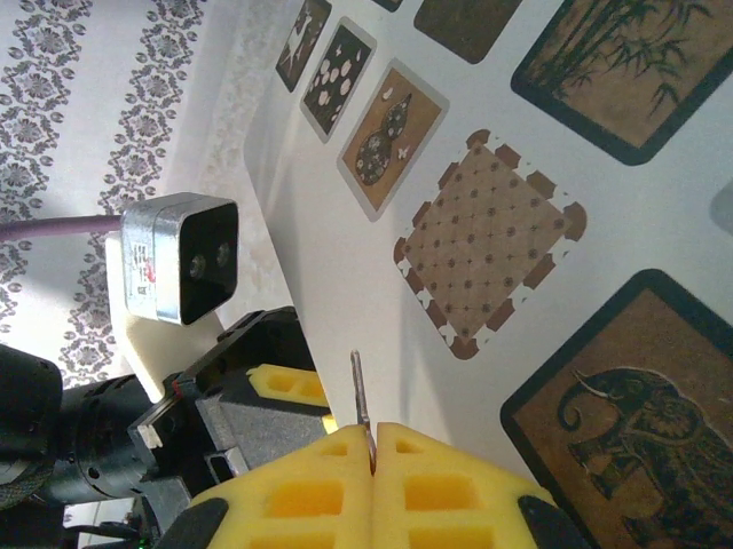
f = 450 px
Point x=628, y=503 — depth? 0.065 m
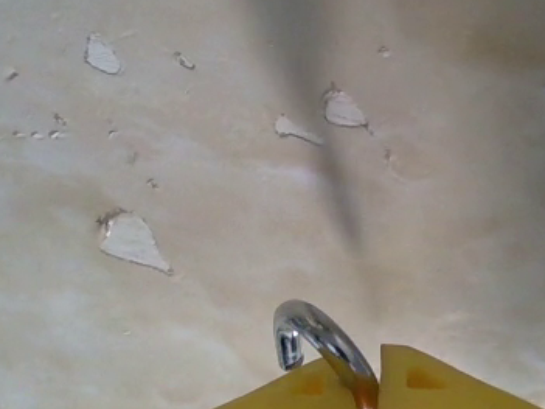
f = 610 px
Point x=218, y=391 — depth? 0.160 m
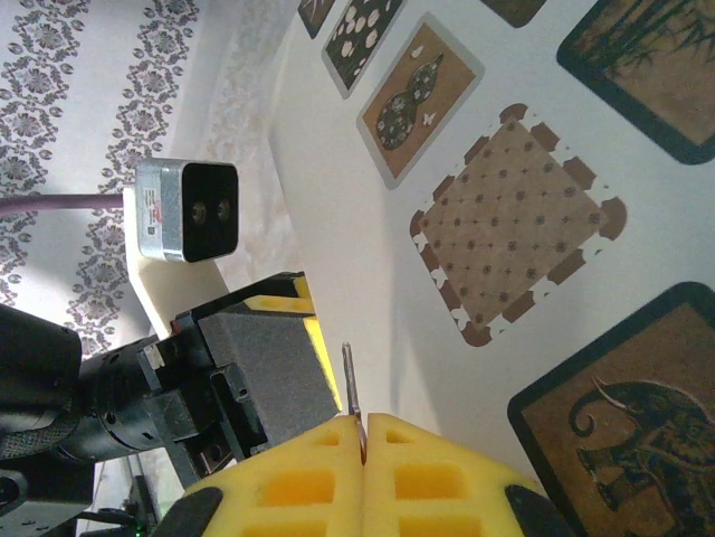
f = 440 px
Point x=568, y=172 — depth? 0.078 m
